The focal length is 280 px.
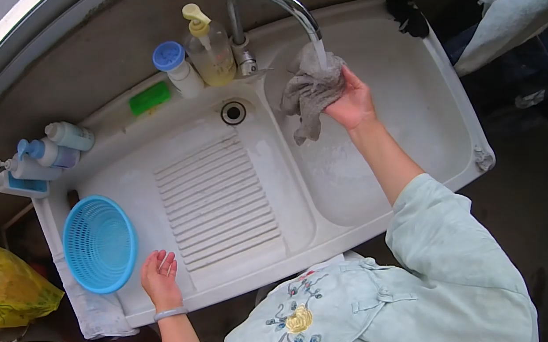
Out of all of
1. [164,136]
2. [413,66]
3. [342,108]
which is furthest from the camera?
[413,66]

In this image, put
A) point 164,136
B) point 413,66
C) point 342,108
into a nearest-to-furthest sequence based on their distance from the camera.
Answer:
1. point 342,108
2. point 164,136
3. point 413,66

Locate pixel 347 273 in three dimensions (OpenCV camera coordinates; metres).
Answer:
(0.096, 0.126, 0.319)

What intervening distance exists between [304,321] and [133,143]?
595mm

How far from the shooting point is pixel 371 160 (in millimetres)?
432

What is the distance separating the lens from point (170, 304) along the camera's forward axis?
0.43m

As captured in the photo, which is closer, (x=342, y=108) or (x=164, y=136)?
(x=342, y=108)

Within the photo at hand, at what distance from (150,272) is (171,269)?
83 mm

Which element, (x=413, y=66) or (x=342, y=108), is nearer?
(x=342, y=108)

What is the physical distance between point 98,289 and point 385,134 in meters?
0.76

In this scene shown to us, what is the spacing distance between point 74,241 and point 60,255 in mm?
62

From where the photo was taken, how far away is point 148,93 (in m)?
0.60

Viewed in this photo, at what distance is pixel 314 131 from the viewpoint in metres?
0.57

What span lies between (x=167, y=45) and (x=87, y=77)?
18.9 cm

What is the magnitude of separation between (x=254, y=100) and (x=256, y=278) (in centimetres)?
44.3

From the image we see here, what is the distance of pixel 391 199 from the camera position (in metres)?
0.41

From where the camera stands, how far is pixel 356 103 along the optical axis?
475 millimetres

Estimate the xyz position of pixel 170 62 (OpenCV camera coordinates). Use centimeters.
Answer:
(-18.8, -21.0, 46.3)

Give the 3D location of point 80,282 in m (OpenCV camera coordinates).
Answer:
(-0.515, 0.287, 0.552)

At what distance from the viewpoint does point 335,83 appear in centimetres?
47.7

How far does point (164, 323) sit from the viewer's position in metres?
0.40

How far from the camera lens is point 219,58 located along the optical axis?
1.657 ft
